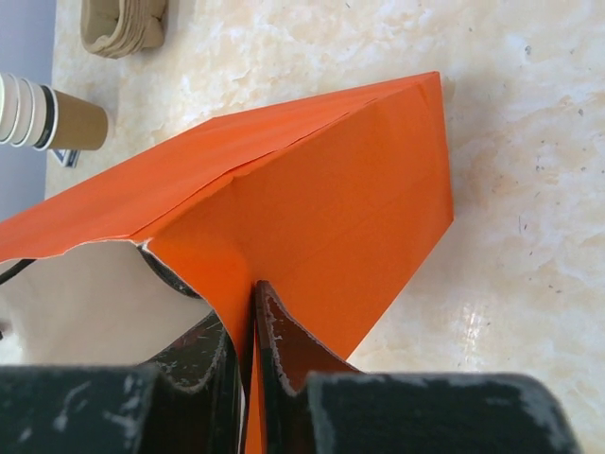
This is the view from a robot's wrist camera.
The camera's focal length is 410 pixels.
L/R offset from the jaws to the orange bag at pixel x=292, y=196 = 16 mm right
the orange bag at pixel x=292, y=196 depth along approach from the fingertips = 26 mm
